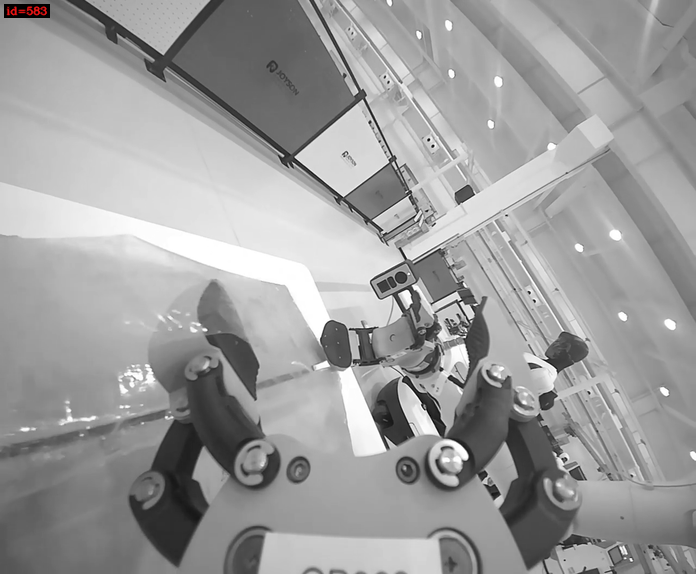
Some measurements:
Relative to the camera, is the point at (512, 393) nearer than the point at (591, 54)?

Yes

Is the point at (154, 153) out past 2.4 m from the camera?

No

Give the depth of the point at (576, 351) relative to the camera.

~1.62 m

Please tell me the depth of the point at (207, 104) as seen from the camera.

~2.04 m

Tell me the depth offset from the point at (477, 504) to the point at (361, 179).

~3.91 m

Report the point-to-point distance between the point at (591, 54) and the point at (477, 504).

~5.78 m

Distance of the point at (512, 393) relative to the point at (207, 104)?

~2.78 m

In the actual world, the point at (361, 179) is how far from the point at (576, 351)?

~3.40 m

